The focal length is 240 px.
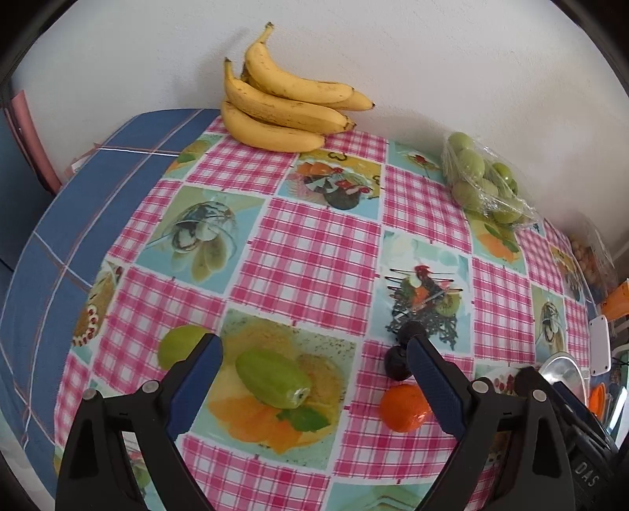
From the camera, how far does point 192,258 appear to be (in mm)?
218

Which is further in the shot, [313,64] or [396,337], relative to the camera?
[313,64]

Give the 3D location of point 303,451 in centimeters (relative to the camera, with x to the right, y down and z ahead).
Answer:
(-0.8, 14.2, 15.1)

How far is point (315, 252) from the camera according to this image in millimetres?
233

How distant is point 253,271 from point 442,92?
38.1cm

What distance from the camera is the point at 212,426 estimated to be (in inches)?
5.97

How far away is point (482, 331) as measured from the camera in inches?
8.30

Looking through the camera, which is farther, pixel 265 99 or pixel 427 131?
pixel 427 131

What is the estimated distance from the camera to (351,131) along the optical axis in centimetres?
35.1

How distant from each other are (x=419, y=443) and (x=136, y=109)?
0.770 m

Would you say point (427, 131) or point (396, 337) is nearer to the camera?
point (396, 337)

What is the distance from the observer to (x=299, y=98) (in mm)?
256

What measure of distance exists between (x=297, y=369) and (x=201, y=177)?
25.4 centimetres

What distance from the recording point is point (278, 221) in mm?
245

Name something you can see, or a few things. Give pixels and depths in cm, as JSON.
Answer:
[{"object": "tangerine", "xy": [405, 407], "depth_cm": 14.5}, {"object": "green lime", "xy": [175, 346], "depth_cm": 14.8}, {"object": "green starfruit", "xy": [273, 377], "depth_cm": 15.1}, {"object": "pink checked tablecloth", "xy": [315, 252], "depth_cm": 23.3}]

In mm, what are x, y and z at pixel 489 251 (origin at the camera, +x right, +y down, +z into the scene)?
(235, -25, 259)

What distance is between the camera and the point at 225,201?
0.824 ft

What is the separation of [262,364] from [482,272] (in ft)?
0.869
